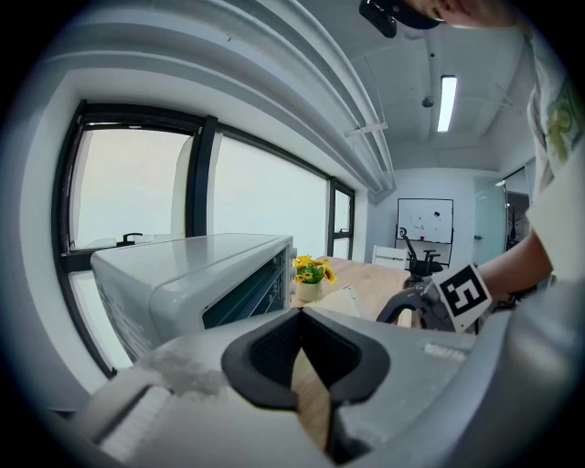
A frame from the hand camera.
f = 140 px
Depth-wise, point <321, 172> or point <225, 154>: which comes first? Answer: point <225, 154>
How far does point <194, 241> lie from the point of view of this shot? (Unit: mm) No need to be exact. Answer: about 257 mm
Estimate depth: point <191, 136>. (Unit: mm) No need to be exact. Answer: about 646 mm
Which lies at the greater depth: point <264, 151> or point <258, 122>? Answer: point <264, 151>
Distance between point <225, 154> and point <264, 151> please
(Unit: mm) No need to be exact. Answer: about 368 mm
